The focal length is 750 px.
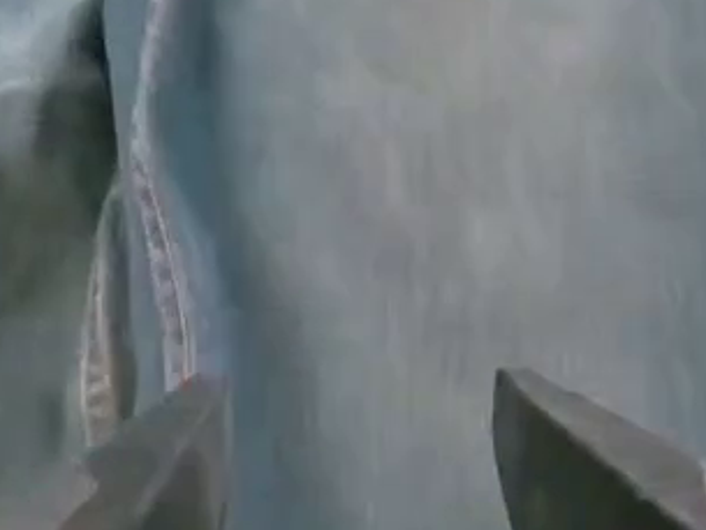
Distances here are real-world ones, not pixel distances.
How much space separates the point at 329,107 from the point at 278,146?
2.0 centimetres

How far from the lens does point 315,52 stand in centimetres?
23.7

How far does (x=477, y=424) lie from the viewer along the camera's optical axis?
0.672ft

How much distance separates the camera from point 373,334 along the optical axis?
21.3cm

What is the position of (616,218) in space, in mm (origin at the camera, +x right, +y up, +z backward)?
(74, 13, -219)

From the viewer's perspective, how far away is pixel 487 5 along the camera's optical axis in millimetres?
239

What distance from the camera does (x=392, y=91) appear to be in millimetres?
233

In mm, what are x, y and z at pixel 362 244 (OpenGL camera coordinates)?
(2, 6, -220)

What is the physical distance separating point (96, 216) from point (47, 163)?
26 millimetres

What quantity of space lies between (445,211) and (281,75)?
0.221ft

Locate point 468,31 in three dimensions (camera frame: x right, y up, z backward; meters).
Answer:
(0.035, 0.072, -0.237)

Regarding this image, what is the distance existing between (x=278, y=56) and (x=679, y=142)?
121mm

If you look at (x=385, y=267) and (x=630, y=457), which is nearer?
(x=630, y=457)

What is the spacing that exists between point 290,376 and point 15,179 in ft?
0.419

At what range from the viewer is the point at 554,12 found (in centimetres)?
23.6

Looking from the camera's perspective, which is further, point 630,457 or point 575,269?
point 575,269

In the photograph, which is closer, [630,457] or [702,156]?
[630,457]

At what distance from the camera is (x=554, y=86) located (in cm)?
23.0

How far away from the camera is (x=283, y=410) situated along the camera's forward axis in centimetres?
21.0

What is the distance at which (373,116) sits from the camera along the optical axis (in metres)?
0.231
